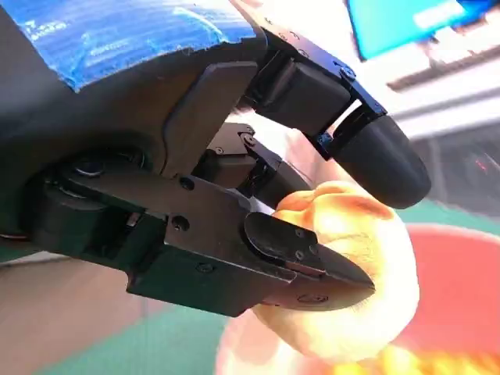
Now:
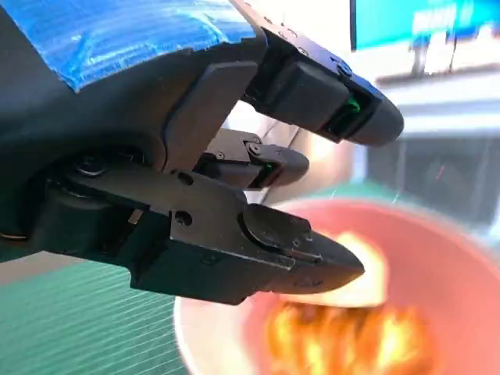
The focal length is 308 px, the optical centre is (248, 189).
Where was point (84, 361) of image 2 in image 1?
out of view
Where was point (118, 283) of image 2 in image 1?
[163, 348]
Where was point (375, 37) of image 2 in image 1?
[379, 45]
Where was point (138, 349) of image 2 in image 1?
out of view
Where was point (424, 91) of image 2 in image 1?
[446, 87]
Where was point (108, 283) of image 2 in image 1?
[153, 349]
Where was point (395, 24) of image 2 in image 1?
[400, 28]
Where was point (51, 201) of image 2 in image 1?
on the gripper
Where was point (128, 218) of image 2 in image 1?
on the gripper
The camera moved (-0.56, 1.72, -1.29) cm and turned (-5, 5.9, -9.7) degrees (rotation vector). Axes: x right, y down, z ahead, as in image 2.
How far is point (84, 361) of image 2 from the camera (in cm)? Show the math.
Same point in image 1: out of view, so can't triangulate
Depth ≈ 26.5 cm
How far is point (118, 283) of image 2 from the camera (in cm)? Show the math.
Same point in image 1: (163, 348)
Lens distortion: small
With the camera's turn undone = (163, 348) rotated by (5, -5.9, 9.7) degrees = (108, 302)
Disparity in y = 302 - 283 = 19 px
Pixels from centre = 302 - 189 = 113 px
Depth = (focal length * move down - pixels from centre * move ahead) / disparity = (308 * 1.72 - 113 * (-1.29)) / 19 = (529.76 - (-145.77)) / 19 = 675.53 / 19 = 35.6 cm
